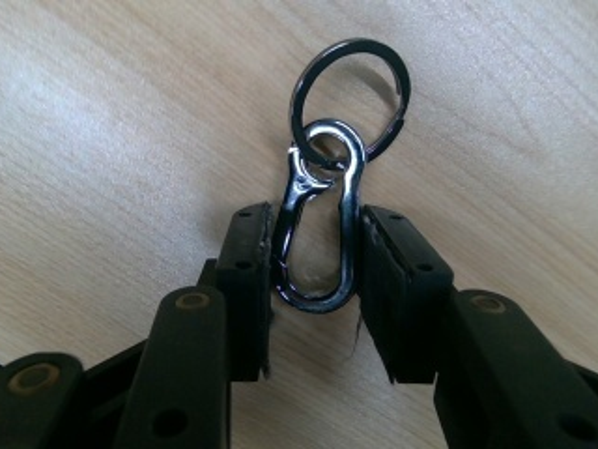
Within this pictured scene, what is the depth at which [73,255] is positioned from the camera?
10.5 cm

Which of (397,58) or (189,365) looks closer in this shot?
(189,365)

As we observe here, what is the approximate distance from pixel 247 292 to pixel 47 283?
6.8 centimetres

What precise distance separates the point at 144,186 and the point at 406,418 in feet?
0.329

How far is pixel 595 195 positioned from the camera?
10.8cm

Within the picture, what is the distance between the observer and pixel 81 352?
0.367 ft

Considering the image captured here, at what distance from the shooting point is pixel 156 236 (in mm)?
105

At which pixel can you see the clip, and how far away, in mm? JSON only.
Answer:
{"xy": [316, 232], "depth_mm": 96}

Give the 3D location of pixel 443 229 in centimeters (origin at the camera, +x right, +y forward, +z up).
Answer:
(3.8, 10.9, -0.1)

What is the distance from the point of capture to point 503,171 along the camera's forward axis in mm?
106

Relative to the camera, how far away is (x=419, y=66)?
3.89 inches

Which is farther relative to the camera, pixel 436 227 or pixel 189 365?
pixel 436 227

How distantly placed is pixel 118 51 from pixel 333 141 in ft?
0.184

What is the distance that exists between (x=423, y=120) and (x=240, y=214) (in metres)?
0.051

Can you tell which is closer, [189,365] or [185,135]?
[189,365]

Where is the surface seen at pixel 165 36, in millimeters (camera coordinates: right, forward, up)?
(-32, 94, 44)

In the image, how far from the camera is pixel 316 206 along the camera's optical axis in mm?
94

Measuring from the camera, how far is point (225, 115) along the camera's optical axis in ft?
0.325
